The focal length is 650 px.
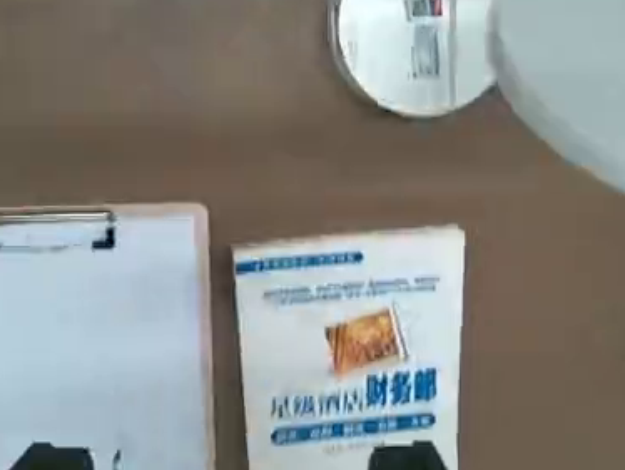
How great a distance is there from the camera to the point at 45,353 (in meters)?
0.455

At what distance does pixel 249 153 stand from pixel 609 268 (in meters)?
0.304

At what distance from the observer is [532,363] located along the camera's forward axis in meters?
0.541

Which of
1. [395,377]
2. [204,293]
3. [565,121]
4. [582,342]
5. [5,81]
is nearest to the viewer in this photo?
[565,121]

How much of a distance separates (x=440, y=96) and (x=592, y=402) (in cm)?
31.2

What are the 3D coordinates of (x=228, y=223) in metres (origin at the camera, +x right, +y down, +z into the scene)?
(-0.060, -0.008, 0.459)

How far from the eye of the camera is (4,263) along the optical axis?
43.0 centimetres

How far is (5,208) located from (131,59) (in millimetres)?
132

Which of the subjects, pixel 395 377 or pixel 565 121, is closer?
pixel 565 121

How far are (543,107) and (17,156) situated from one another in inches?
13.92

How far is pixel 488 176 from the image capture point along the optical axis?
486 millimetres

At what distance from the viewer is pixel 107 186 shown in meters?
0.436

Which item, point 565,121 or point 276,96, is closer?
point 565,121

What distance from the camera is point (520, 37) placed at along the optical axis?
0.193 m

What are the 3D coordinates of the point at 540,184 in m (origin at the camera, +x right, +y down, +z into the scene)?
(0.170, -0.037, 0.496)

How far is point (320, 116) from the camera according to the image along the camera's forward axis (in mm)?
450

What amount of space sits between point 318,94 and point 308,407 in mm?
236

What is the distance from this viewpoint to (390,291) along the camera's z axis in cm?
48.1

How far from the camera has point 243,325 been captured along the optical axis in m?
0.470

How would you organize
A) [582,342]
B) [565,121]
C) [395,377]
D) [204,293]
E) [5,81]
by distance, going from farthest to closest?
[582,342], [395,377], [204,293], [5,81], [565,121]

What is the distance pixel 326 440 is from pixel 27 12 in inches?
14.77

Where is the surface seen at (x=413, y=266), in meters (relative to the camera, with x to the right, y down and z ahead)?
(0.073, 0.023, 0.478)
